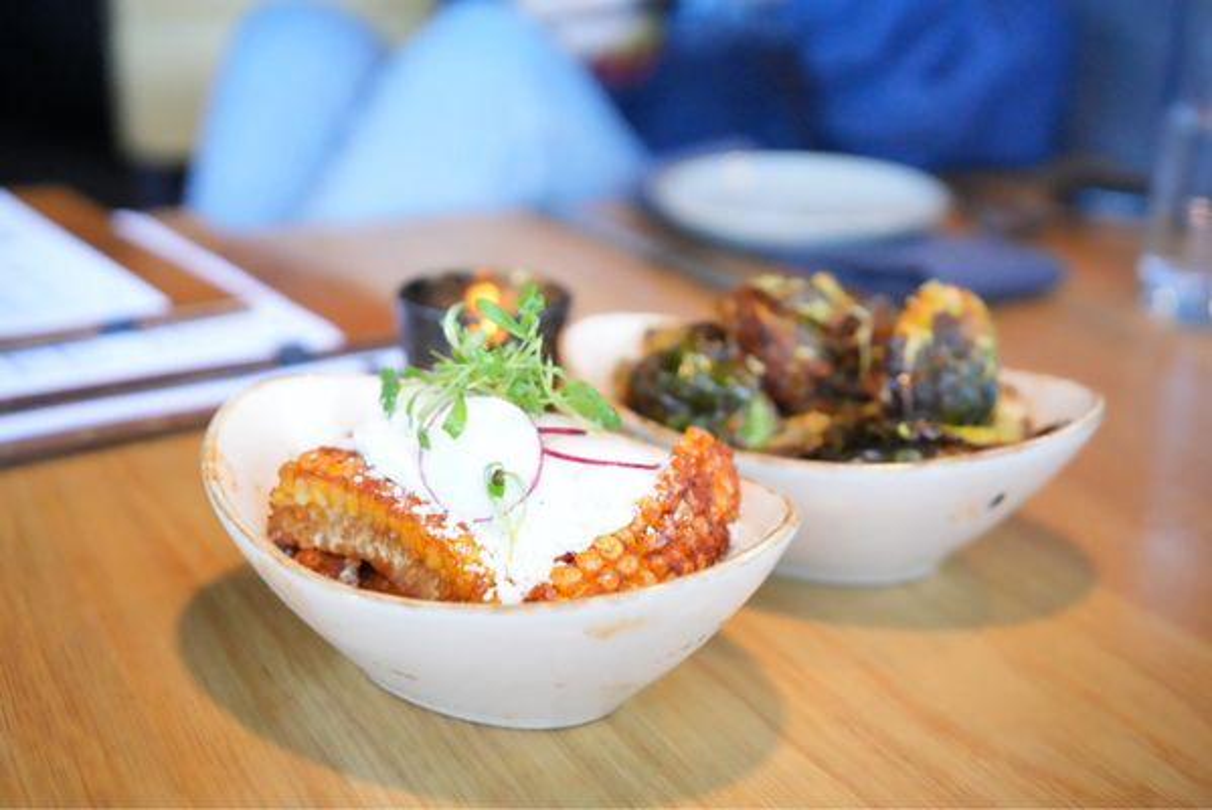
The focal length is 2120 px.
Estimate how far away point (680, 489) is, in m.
0.563
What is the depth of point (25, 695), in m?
0.588
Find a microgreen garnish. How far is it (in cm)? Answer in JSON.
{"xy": [494, 373], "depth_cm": 57.5}
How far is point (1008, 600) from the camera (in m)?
0.663
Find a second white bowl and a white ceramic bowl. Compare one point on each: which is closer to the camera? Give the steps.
Second white bowl: at (873, 495), depth ≈ 62.1 cm
White ceramic bowl: at (466, 634), depth ≈ 52.9 cm
Depths: 52.9 < 62.1
Answer: white ceramic bowl
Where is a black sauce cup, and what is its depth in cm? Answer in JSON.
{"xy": [450, 292], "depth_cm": 73.3}
